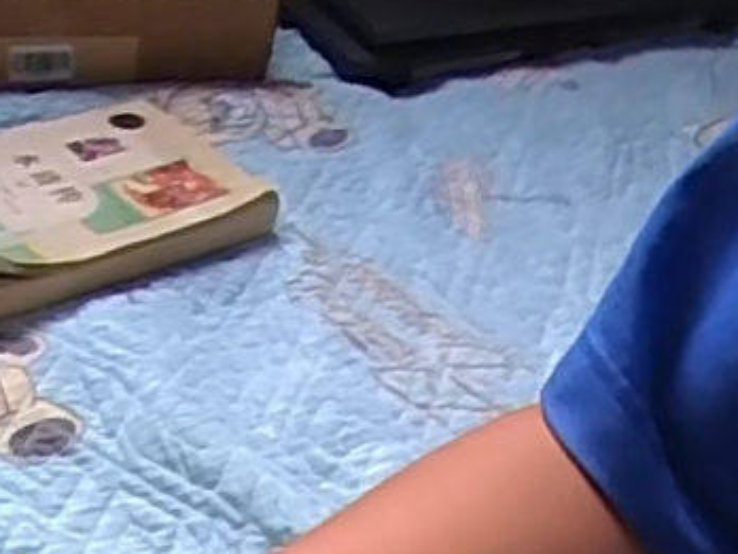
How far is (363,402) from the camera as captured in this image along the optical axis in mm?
702

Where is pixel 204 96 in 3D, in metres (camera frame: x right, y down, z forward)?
(-0.126, -0.138, 0.936)

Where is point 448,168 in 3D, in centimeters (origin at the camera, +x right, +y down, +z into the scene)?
(5.5, -7.9, 94.7)

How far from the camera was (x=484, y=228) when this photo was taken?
2.944 feet

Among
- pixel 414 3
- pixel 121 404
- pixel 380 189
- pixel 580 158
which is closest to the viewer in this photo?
pixel 121 404

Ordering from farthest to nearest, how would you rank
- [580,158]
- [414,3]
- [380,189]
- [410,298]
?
[414,3], [580,158], [380,189], [410,298]

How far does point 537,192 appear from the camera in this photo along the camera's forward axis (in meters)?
0.945

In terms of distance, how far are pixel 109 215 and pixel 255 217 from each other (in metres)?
0.099

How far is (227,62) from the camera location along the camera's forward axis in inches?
39.72

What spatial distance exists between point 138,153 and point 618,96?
1.420ft

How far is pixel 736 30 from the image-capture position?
121.5 cm

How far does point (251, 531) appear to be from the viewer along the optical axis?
0.597 metres

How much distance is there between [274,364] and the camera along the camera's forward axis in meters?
0.721

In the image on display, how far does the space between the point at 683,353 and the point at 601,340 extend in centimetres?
2.0

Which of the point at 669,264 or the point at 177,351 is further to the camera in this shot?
the point at 177,351

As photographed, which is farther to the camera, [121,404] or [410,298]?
[410,298]

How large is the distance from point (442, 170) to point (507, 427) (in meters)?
0.589

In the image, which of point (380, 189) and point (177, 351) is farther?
point (380, 189)

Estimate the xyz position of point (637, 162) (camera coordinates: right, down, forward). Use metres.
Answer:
(0.197, -0.086, 1.010)

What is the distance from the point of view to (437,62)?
1.055 m

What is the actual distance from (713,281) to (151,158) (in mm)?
556

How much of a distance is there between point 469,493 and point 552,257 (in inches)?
22.05

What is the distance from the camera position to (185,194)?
0.810 metres
